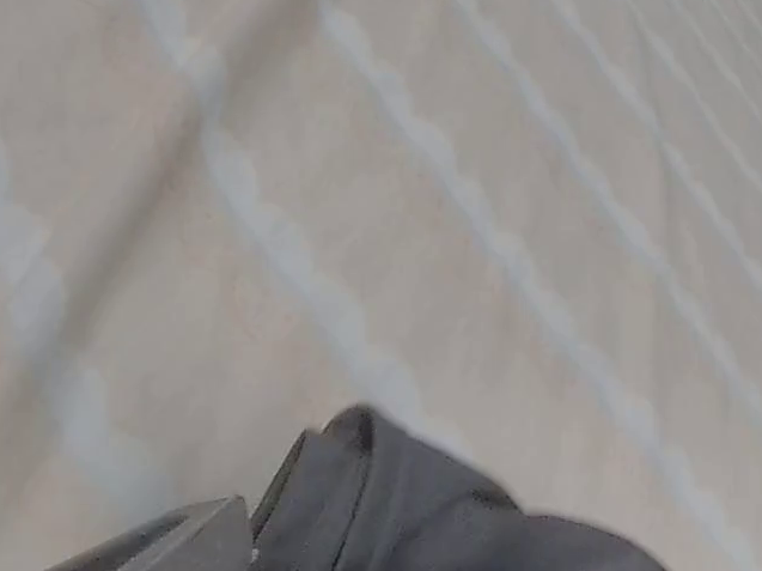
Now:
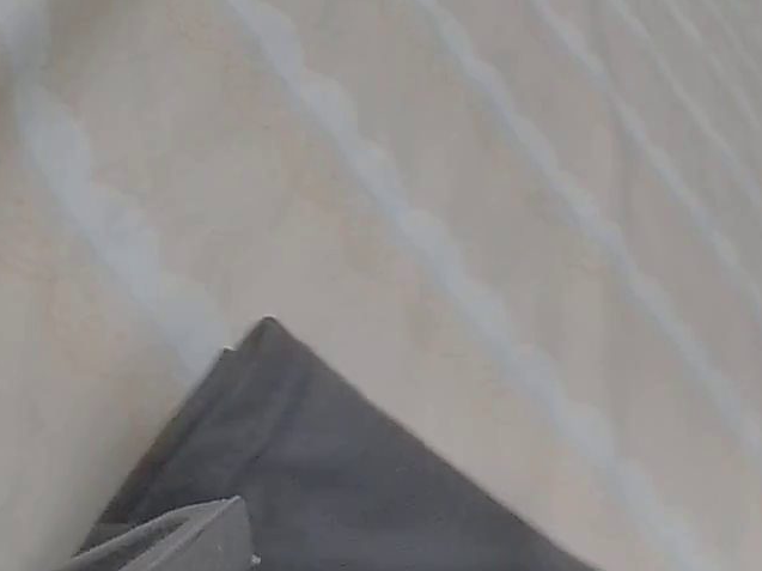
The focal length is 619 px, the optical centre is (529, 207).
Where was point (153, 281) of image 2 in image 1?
[309, 278]
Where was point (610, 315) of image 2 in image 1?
[656, 325]
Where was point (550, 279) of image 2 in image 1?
[607, 292]
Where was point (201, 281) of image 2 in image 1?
[344, 280]
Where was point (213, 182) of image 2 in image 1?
[351, 204]
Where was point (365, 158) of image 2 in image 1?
[463, 189]
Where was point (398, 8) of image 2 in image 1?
[485, 64]
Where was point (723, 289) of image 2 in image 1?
[755, 309]
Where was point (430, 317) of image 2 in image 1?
[513, 317]
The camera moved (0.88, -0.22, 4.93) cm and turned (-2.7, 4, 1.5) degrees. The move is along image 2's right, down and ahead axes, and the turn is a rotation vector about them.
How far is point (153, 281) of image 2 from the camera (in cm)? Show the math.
Match in image 1: (309, 278)
Lens distortion: too large to triangulate
Depth by eye ≈ 13.5 cm
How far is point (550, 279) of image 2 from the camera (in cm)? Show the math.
Match in image 1: (607, 292)
Lens distortion: small
With the camera's turn undone = (607, 292) rotated by (2.7, -4, -1.5) degrees = (565, 261)
Disparity in y = 261 - 279 = -18 px
Pixels from centre = 261 - 207 = 54 px
Depth = (focal length × move down - pixels from centre × move ahead) / disparity = (619 × (-0.22) - 54 × 4.93) / (-18) = (-136.18 - 266.22) / (-18) = -402.4 / (-18) = 22.4 cm
